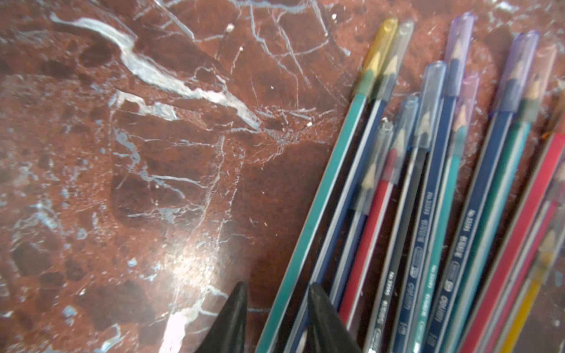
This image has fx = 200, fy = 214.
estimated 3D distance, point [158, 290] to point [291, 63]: 13.5 centimetres
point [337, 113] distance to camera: 11.3 centimetres
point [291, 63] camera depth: 11.3 centimetres
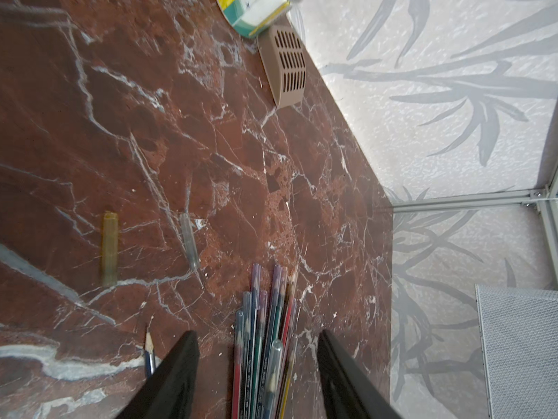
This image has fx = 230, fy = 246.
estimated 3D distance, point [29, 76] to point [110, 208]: 8.7 centimetres
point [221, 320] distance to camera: 23.3 centimetres
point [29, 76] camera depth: 12.9 centimetres
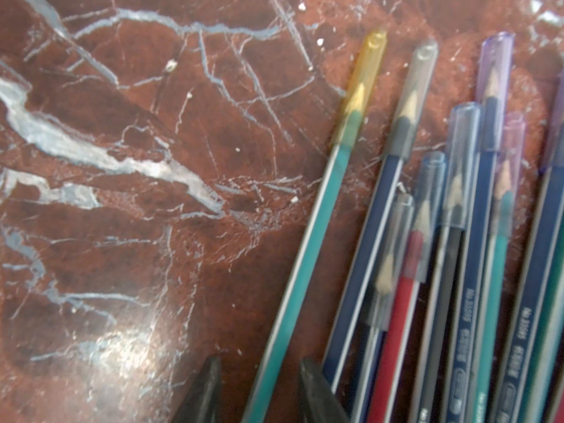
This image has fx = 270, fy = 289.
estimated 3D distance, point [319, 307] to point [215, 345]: 4.1 centimetres
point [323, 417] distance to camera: 6.7 centimetres
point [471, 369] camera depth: 10.5 centimetres
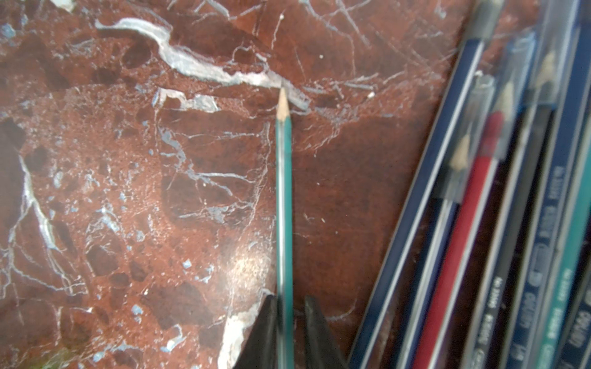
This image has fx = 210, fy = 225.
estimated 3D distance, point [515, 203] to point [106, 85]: 19.7 centimetres
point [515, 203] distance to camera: 7.9 centimetres
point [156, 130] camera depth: 10.8 centimetres
